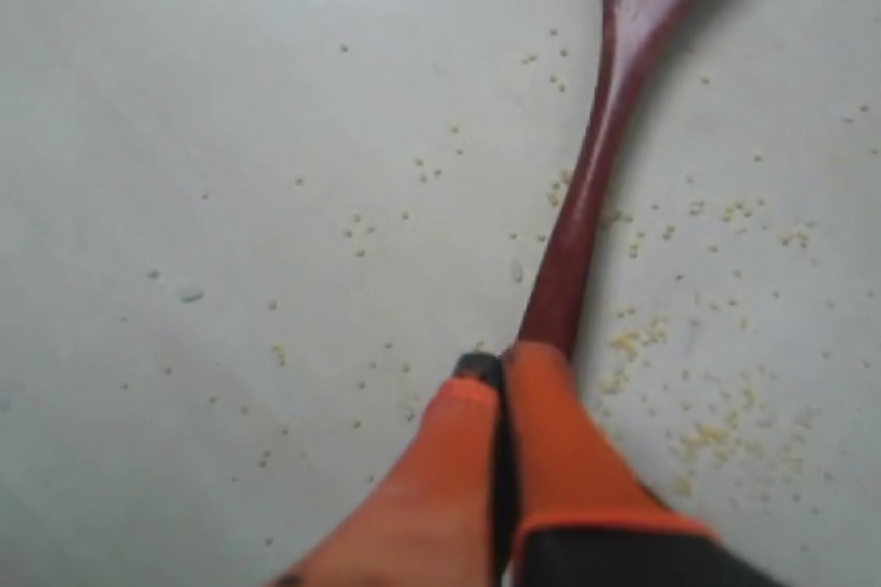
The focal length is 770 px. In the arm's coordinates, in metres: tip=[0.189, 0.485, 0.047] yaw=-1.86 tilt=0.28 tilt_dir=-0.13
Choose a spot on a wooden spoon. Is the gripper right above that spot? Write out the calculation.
Wooden spoon: pixel (600, 161)
Spot straight below the gripper: (509, 339)
Error right in the image ≈ 0.018 m
Error up in the image ≈ 0.040 m
Image right, in the arm's axes = (cos(yaw), sin(yaw)) = (cos(-1.86), sin(-1.86)) = (-0.285, -0.958)
Image up, in the arm's axes = (-sin(yaw), cos(yaw)) = (0.958, -0.285)
Move = error right * image right + error up * image up = 0.018 * (-0.285, -0.958) + 0.040 * (0.958, -0.285) = (0.033, -0.029) m
Target = tip + move = (0.189, 0.485) + (0.033, -0.029) = (0.222, 0.456) m
Distance to move = sqrt(0.033^2 + (-0.029)^2) = 0.044 m
Lined up (within 0.02 m)? 0.044 >= 0.02, so no
